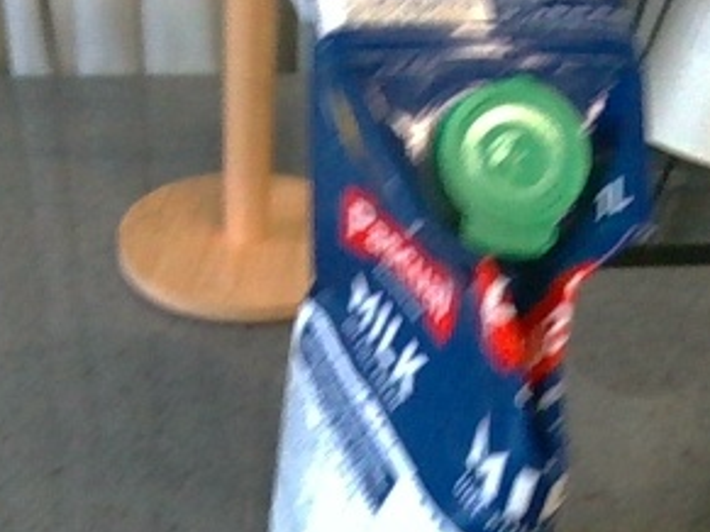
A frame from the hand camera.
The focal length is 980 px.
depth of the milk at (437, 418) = 21.1 centimetres.
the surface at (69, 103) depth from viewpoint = 63.3 centimetres.
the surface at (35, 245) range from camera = 48.7 centimetres.
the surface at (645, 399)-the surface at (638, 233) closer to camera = The surface at (638, 233).
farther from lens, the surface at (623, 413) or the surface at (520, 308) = The surface at (623, 413).
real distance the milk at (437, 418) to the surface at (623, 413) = 22.8 centimetres.
